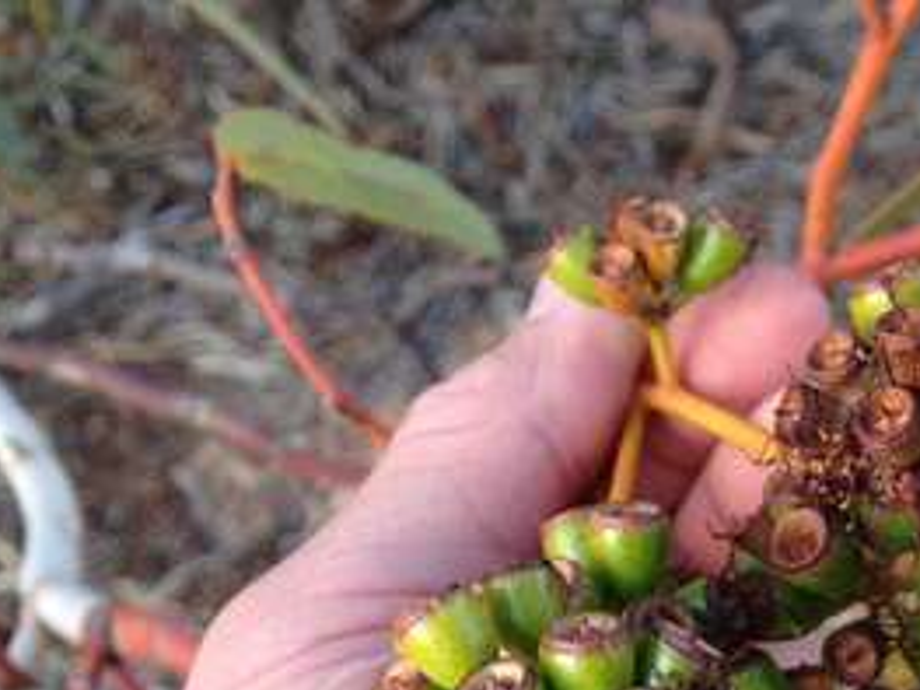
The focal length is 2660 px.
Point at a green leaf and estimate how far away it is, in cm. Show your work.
Pixel: (351, 180)
Endpoints: (218, 127), (501, 239)
Size in pixels = √((501 - 218)² + (239 - 127)²) = 304 px
Real size ≈ 4.0 cm
Depth = focal length · real size / size in pixels = 2660 · 4.0 / 304 = 35.0 cm
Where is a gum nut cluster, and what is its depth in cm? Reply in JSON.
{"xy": [816, 618], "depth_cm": 27.9}
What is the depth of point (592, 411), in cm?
34.1
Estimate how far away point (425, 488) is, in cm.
33.3
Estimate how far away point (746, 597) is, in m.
0.277
